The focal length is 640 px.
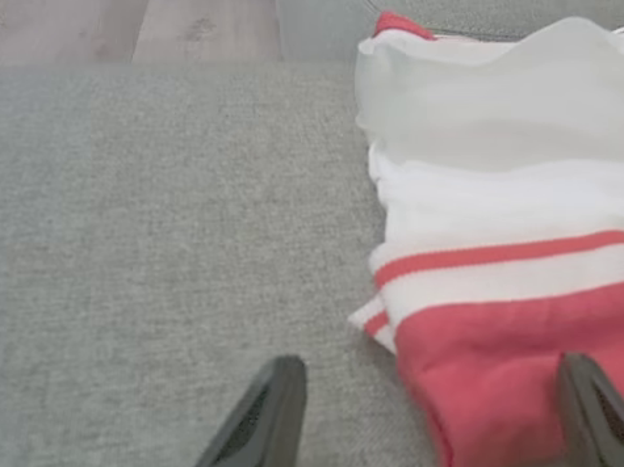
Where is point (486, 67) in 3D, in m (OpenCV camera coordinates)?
(0.045, -0.043, 0.167)

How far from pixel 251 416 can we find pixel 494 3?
17.59 inches

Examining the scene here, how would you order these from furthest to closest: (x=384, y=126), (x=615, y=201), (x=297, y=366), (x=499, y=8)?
(x=499, y=8) → (x=384, y=126) → (x=615, y=201) → (x=297, y=366)

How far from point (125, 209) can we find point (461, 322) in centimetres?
9.5

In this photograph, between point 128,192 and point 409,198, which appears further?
point 128,192

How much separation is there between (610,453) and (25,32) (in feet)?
4.854

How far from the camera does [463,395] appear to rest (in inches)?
3.93

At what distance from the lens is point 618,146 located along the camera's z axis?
0.514 feet

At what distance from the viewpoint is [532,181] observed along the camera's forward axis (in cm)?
15.5

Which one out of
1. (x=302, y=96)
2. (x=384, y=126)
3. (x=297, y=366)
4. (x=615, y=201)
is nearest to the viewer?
(x=297, y=366)

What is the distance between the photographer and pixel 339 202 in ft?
0.553

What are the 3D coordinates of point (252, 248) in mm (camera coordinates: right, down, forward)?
(-13, 4, 152)

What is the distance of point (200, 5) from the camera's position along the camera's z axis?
155.4 cm

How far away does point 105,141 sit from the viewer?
0.204 meters

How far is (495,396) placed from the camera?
0.100 metres

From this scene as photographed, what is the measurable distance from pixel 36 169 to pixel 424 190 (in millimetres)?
105

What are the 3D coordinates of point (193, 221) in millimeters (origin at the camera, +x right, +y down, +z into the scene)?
(-28, -2, 162)

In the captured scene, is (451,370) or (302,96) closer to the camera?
(451,370)

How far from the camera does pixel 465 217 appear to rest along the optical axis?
141mm

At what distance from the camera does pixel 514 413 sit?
9.8cm

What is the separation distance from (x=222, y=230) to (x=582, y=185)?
0.088m
